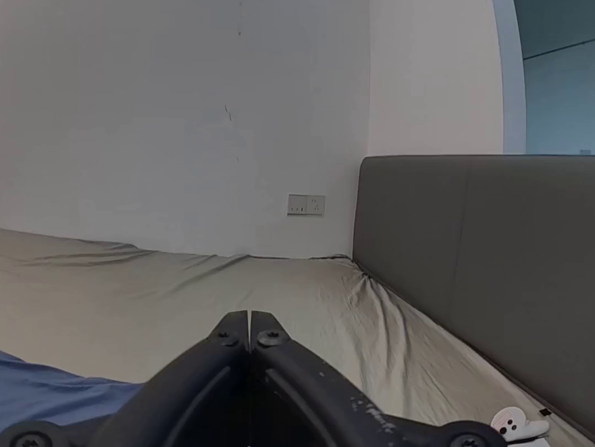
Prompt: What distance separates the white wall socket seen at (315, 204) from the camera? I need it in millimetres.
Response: 1470

